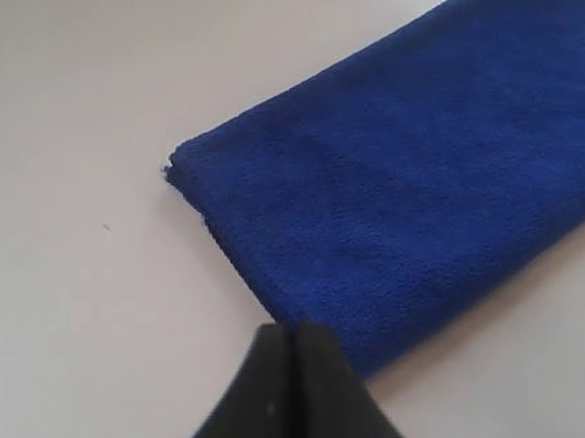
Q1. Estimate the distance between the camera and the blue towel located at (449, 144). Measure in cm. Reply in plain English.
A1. 37.8 cm.

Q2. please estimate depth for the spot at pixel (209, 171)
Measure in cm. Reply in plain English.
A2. Its depth is about 38.1 cm.

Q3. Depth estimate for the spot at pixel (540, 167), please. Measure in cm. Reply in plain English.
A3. 36.0 cm, roughly.

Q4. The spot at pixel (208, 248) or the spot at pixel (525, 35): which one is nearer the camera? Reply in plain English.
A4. Closer: the spot at pixel (208, 248)

